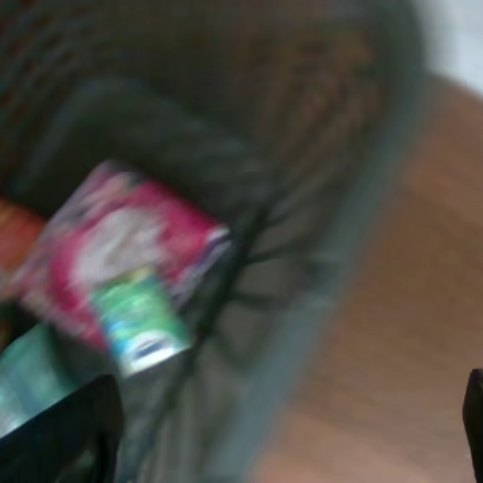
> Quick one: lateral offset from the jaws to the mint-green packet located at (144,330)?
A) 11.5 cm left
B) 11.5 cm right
A
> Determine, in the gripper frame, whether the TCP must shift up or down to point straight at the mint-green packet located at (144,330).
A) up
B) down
B
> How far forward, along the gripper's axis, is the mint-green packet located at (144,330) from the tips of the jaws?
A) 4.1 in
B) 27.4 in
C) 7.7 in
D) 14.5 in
C
